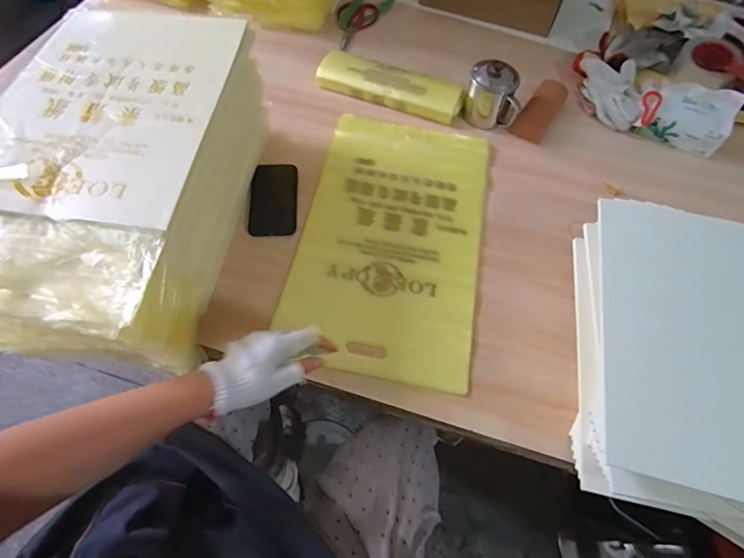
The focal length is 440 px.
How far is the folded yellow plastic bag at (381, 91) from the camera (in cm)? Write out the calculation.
Opposite edges: (319, 65), (461, 107)
True size across the line of sight ≈ 31.7 cm
Size in pixels = √((461 - 319)² + (107 - 65)²) = 148 px
Distance = focal length · true size / size in pixels = 440 · 31.7 / 148 = 94.2 cm
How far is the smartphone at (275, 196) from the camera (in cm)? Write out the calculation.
Opposite edges: (272, 164), (272, 236)
True size across the line of sight ≈ 13.0 cm
Size in pixels = 236 - 164 = 72 px
Distance = focal length · true size / size in pixels = 440 · 13.0 / 72 = 79.4 cm
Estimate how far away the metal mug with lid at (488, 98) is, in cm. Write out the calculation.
Opposite edges: (490, 59), (490, 129)
True size across the line of sight ≈ 14.3 cm
Size in pixels = 129 - 59 = 70 px
Distance = focal length · true size / size in pixels = 440 · 14.3 / 70 = 89.9 cm
